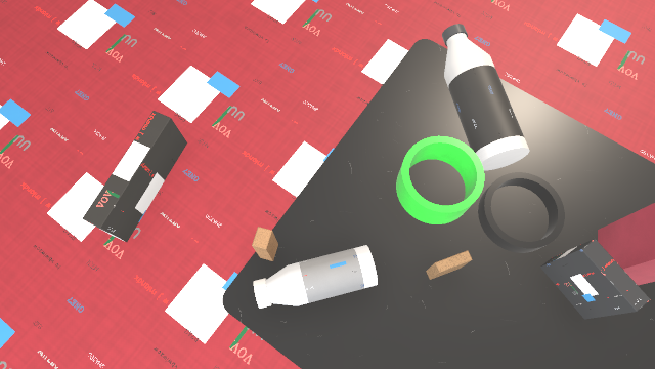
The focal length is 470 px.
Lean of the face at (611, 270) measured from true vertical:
90°
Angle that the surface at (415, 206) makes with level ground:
89°
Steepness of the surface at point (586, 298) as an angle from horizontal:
90°
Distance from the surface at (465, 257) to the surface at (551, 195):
14.2 cm
